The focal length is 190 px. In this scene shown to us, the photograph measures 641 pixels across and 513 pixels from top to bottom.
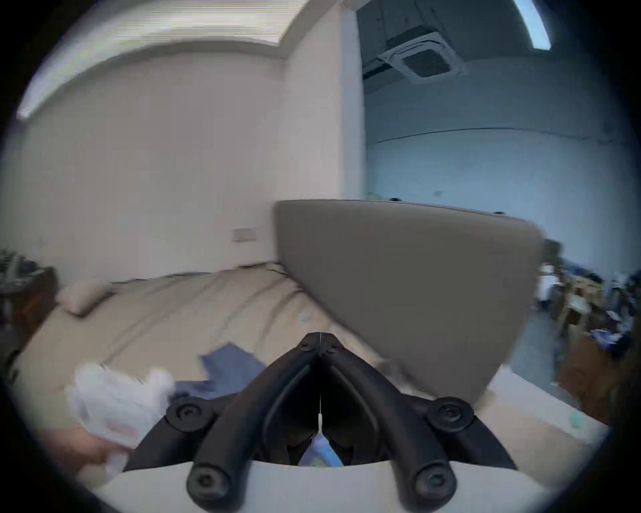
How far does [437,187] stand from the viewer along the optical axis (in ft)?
13.164

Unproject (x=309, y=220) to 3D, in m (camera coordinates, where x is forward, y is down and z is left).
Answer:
(0.876, -0.171, 0.052)

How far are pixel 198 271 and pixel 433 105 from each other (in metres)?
5.598

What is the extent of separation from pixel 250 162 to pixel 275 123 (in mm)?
376

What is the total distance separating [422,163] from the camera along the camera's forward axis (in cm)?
405.0

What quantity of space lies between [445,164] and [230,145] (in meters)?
4.711

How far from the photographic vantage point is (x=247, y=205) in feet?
4.333

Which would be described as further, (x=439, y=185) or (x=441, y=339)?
(x=439, y=185)

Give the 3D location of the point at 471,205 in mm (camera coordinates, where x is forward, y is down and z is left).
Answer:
(3461, -1219, -3577)

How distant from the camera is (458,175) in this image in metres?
3.482

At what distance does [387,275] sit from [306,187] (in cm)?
74.6

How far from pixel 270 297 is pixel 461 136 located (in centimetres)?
510.6

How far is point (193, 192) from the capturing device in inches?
43.57

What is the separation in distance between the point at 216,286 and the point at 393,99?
577.8 cm

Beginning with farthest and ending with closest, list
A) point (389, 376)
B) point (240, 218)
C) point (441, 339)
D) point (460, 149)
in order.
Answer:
point (460, 149) → point (240, 218) → point (389, 376) → point (441, 339)

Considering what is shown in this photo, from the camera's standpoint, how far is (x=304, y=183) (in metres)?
1.049

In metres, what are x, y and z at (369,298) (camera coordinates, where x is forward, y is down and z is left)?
(0.572, 0.129, -0.154)

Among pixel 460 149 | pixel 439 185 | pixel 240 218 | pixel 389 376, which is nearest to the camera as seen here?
pixel 389 376

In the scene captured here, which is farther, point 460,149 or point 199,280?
point 460,149

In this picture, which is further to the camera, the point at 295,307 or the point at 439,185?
the point at 439,185

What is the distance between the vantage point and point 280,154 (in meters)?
1.308

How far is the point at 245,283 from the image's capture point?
115.5cm

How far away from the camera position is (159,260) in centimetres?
108.4
